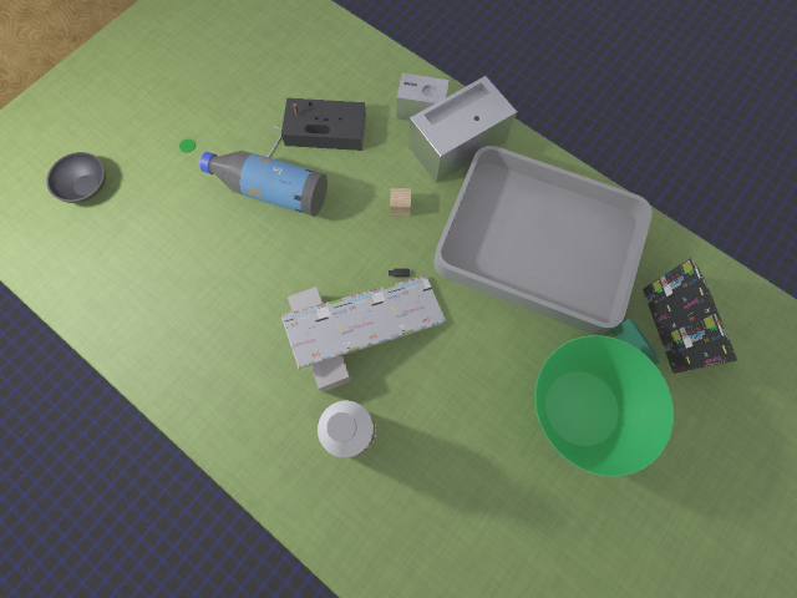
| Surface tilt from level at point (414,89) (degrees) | 3 |
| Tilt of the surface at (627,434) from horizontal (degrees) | 62 |
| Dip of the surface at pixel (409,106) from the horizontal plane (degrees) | 90 |
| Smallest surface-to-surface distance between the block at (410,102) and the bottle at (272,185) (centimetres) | 16 |
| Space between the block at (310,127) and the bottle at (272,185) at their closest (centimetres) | 5 |
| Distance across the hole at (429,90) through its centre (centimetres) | 2 |
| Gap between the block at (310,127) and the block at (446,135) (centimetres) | 7 |
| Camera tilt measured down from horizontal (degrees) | 73 |
